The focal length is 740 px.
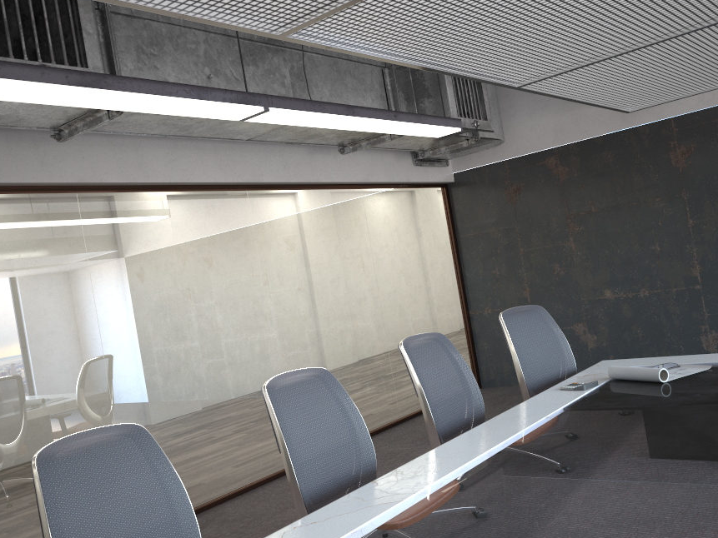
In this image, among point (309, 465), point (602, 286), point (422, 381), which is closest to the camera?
point (309, 465)

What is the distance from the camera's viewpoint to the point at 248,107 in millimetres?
3783

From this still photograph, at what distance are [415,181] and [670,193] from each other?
2567mm

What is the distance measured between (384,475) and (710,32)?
236 centimetres

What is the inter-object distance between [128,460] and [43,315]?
271cm

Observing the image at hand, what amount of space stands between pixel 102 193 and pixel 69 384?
4.37ft

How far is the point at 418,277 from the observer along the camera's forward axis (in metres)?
8.01

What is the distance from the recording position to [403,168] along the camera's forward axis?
7.85 meters

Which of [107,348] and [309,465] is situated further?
[107,348]

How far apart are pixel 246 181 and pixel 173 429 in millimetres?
2062

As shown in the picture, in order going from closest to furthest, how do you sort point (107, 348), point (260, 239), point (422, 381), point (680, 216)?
point (422, 381) → point (107, 348) → point (260, 239) → point (680, 216)

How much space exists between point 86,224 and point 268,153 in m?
1.81

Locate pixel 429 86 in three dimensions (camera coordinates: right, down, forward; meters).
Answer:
(0.61, -1.57, 6.35)

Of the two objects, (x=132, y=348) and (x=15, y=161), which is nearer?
(x=15, y=161)

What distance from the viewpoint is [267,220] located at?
6.38 meters

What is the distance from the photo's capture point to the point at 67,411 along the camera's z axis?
4.78 m

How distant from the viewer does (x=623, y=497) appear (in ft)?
7.02

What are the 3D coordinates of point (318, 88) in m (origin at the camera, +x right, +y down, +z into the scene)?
(-0.30, -1.33, 5.48)

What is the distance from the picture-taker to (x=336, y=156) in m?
7.03

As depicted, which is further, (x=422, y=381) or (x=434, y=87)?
(x=434, y=87)

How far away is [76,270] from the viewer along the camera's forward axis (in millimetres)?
4963

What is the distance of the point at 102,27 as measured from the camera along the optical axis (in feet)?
13.4

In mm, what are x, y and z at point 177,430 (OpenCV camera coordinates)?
(-1322, 1174, 5394)
